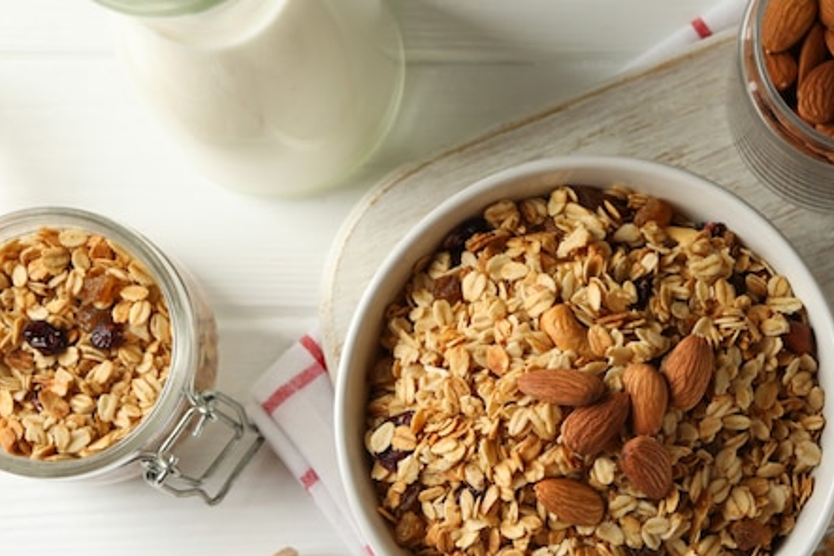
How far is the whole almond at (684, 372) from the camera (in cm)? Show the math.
Endpoints: (688, 335), (688, 410)
Real size ≈ 2.2 cm
Size in pixels = 410 - 335 = 75 px
Focal length ≈ 1970 px
Depth = focal length * real size / size in pixels = 1970 * 2.2 / 75 = 57.8 cm
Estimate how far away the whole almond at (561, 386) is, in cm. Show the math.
Endpoints: (517, 388), (604, 388)
Real size ≈ 2.5 cm
Size in pixels = 604 - 517 = 87 px
Depth = focal length * real size / size in pixels = 1970 * 2.5 / 87 = 56.6 cm
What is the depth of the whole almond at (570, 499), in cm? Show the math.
Endpoints: (534, 490), (605, 513)
Real size ≈ 2.2 cm
Size in pixels = sqrt((605 - 534)^2 + (513 - 490)^2) = 75 px
Depth = focal length * real size / size in pixels = 1970 * 2.2 / 75 = 57.8 cm
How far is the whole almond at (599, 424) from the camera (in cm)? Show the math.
Endpoints: (568, 451), (625, 393)
Real size ≈ 2.4 cm
Size in pixels = sqrt((625 - 568)^2 + (451 - 393)^2) = 81 px
Depth = focal length * real size / size in pixels = 1970 * 2.4 / 81 = 58.4 cm
